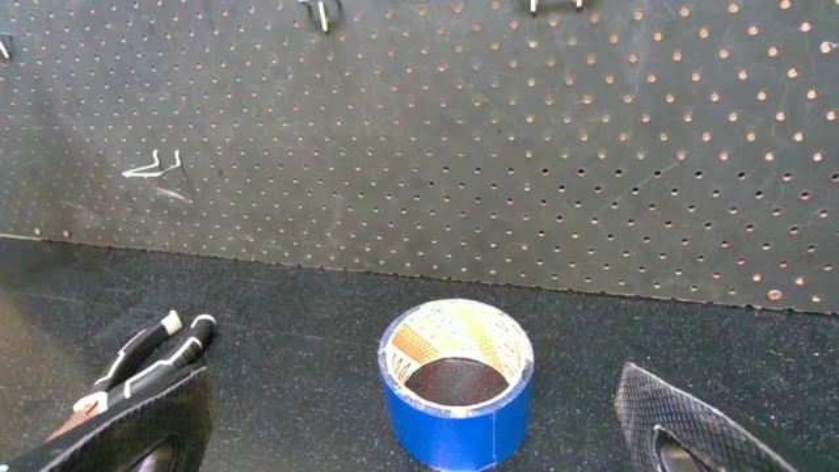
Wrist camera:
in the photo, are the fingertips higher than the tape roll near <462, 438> Yes.
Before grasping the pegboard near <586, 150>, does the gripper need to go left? No
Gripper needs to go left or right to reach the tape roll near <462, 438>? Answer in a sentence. The answer is right.
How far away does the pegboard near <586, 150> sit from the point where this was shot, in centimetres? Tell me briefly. Estimated at 31.9 cm.
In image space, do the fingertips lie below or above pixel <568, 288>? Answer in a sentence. The fingertips appear below pixel <568, 288> in the picture.
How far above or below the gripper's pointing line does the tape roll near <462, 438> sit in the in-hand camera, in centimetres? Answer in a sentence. Nudge it 12.3 cm down.
